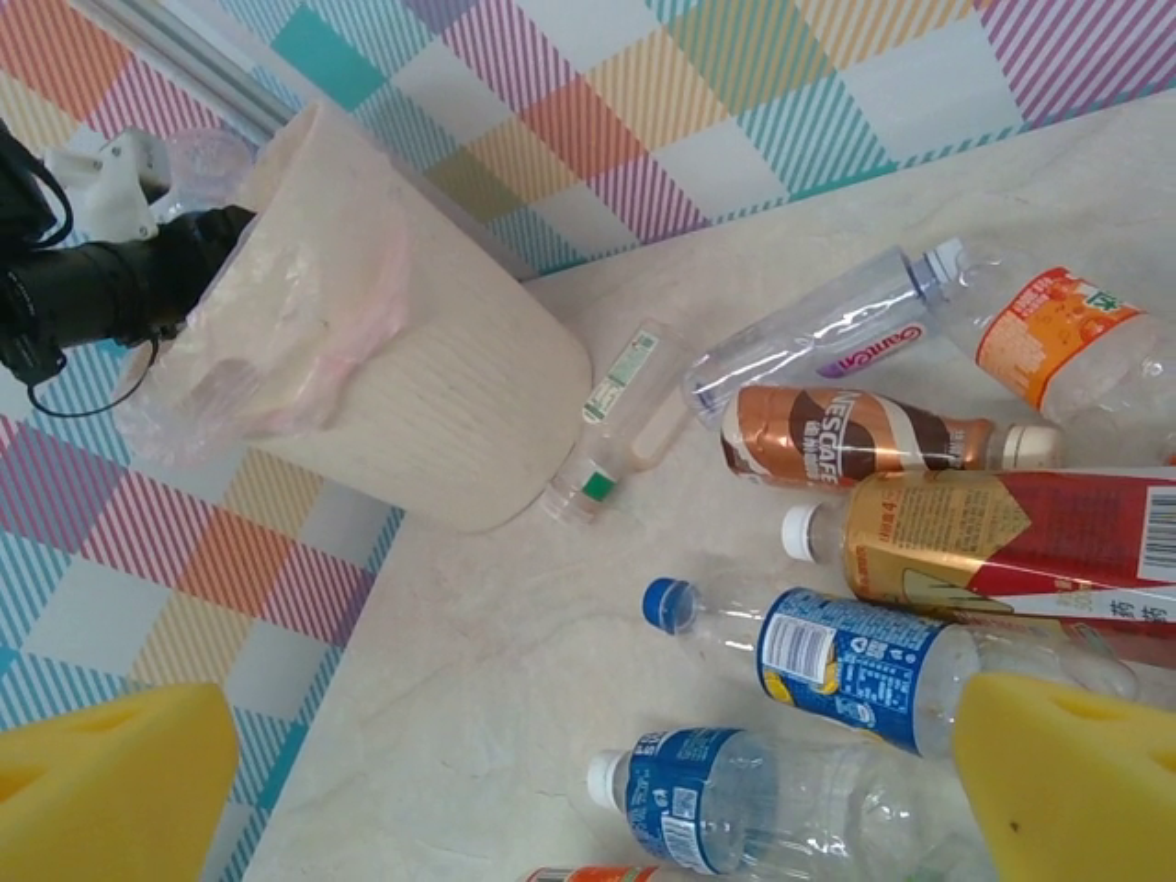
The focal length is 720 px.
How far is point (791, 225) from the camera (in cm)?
56.2
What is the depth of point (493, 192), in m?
0.743
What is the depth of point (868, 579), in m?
0.327
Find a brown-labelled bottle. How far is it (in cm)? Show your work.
Pixel: (846, 436)
Edge pixels: (720, 432), (1058, 451)
Size in the image = sqrt((1058 - 720)^2 + (451 - 432)^2) = 339 px
Real size: about 16.4 cm
Depth = focal length * real size / size in the image = 720 * 16.4 / 339 = 34.8 cm
